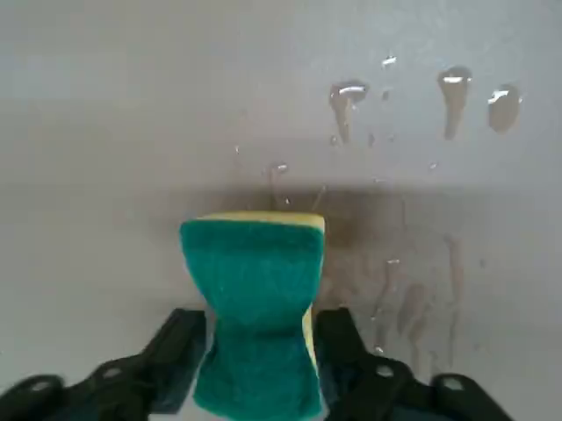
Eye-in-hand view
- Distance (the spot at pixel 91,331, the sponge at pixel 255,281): 15 cm.
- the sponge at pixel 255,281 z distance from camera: 13 cm.
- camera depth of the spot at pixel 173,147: 18 cm.
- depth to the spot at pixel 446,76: 14 cm.
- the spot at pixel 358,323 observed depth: 17 cm.
